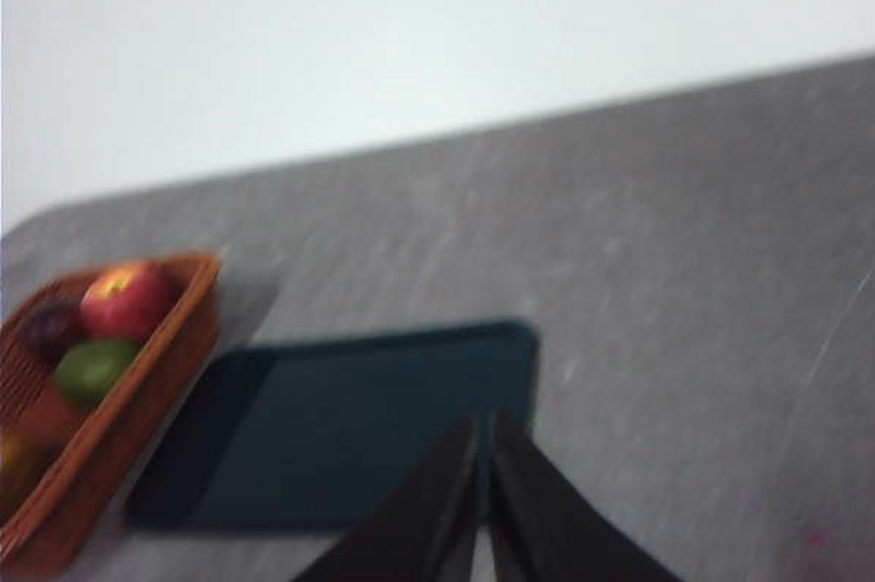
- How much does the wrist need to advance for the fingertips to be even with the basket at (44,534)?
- roughly 199 mm
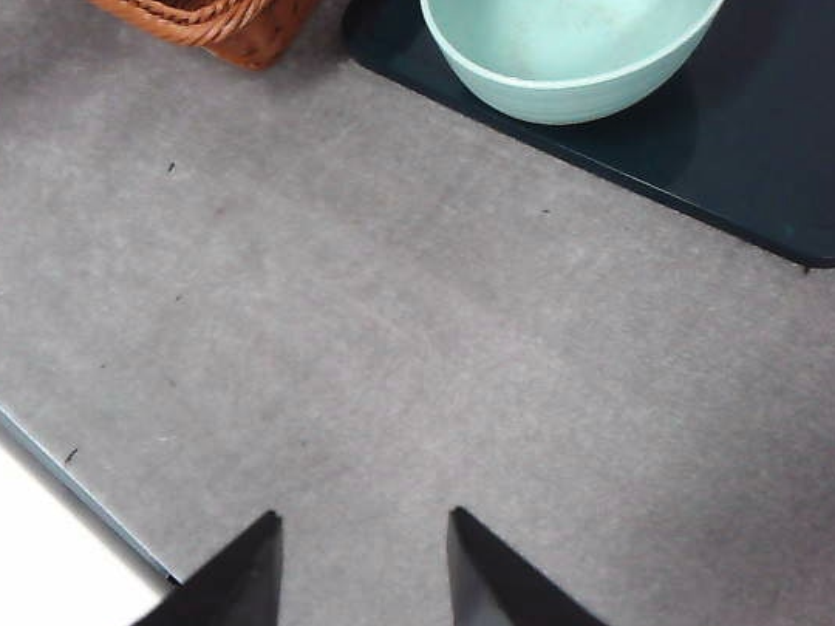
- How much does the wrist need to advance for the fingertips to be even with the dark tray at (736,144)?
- roughly 198 mm
